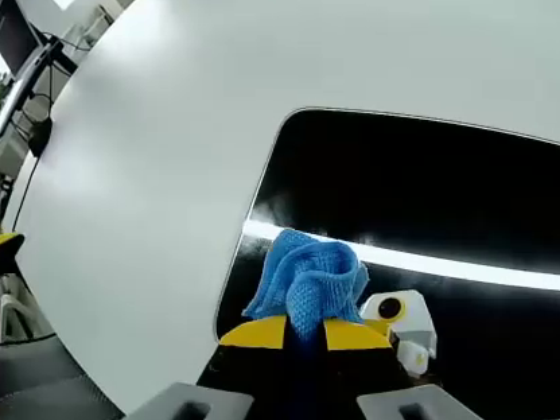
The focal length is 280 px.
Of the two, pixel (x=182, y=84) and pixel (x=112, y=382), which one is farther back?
Pixel (x=182, y=84)
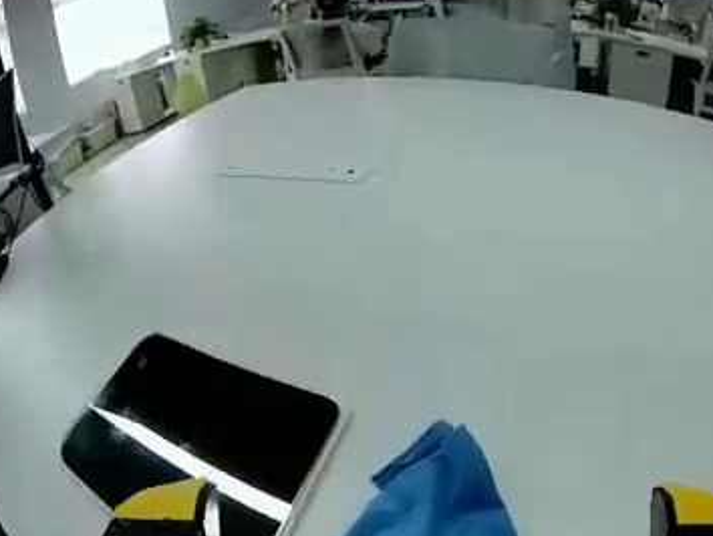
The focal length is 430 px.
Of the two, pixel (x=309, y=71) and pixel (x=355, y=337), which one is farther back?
Pixel (x=309, y=71)
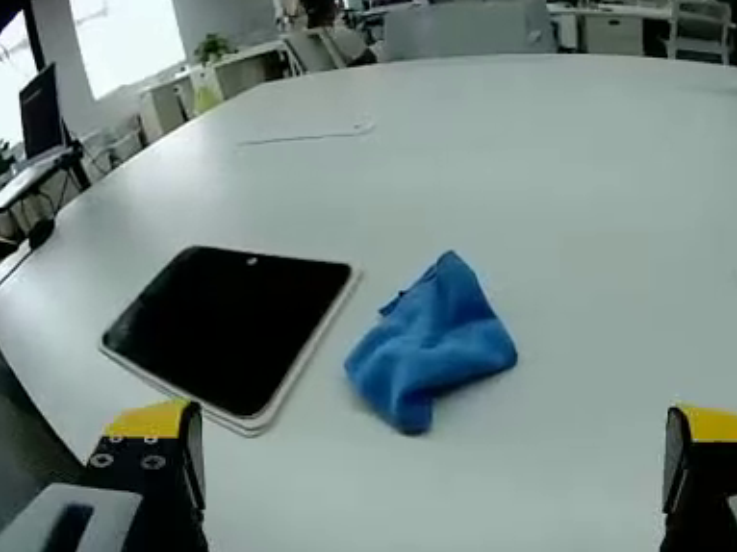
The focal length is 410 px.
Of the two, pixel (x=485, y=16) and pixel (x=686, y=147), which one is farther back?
Pixel (x=485, y=16)
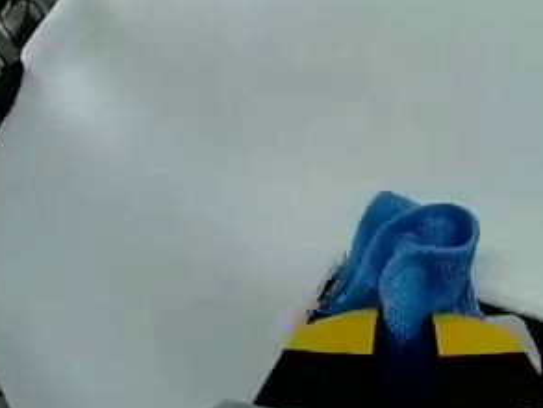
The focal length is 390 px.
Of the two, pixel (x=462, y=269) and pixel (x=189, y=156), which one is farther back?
Pixel (x=189, y=156)
